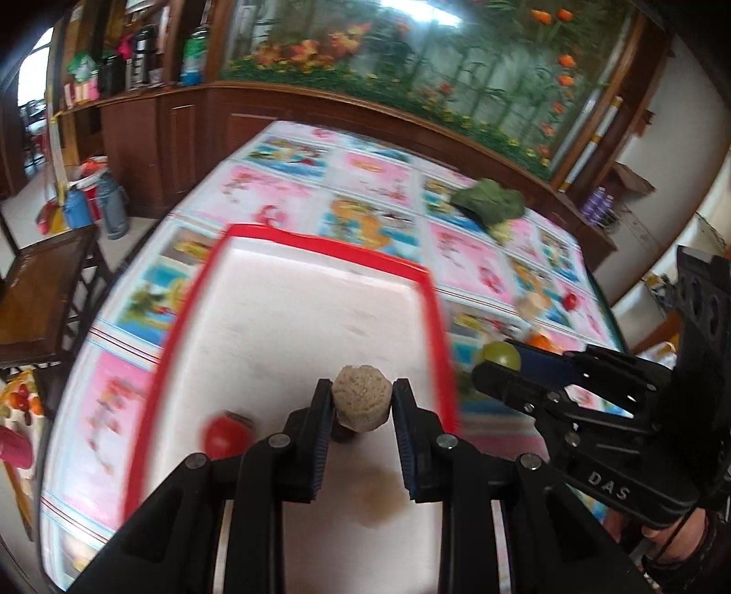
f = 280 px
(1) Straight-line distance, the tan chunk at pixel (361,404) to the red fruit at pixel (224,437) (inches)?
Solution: 3.3 inches
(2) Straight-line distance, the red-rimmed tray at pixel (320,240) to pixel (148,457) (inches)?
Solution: 8.6 inches
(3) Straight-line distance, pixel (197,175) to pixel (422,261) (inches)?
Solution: 53.7 inches
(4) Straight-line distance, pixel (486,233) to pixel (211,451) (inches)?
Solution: 18.5 inches
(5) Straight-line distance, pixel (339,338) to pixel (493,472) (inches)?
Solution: 6.6 inches
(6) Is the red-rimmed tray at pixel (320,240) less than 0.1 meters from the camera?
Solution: no
